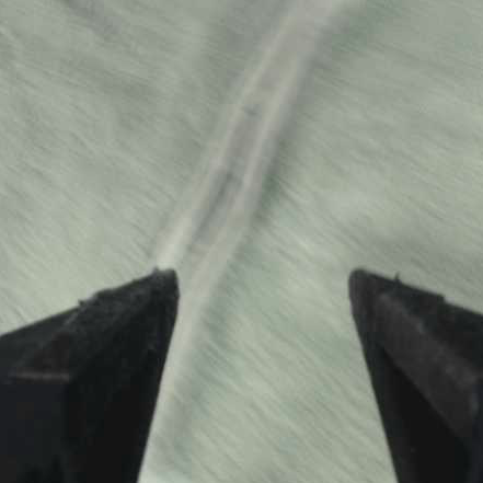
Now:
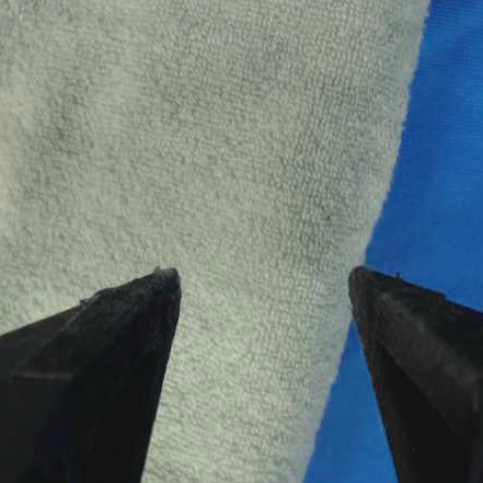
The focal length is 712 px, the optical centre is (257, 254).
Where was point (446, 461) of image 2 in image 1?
on the gripper
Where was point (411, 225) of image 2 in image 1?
out of view
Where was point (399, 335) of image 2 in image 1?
on the gripper
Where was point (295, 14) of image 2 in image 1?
out of view
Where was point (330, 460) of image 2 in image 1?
out of view
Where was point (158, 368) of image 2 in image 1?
on the gripper
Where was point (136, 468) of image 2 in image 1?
on the gripper
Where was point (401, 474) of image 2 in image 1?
on the gripper
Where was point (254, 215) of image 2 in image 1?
out of view
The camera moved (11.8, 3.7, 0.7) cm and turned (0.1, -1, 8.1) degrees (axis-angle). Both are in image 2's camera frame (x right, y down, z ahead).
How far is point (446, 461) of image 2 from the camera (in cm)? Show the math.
Match in image 1: it moves with the camera, so can't triangulate
Depth by eye ≈ 11.8 cm
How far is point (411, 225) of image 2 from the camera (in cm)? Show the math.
Match in image 1: out of view, so can't triangulate
Depth by eye ≈ 27.5 cm
